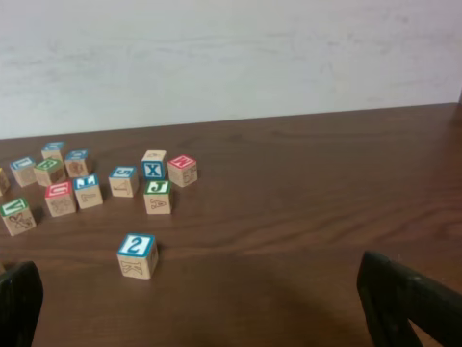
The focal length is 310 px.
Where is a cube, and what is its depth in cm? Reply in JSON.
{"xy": [16, 215], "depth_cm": 36.0}
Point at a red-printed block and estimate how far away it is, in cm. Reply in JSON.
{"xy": [59, 189], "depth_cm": 39.2}
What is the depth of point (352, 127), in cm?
55.3
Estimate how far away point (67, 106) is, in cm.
59.6
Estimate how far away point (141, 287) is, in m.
0.29
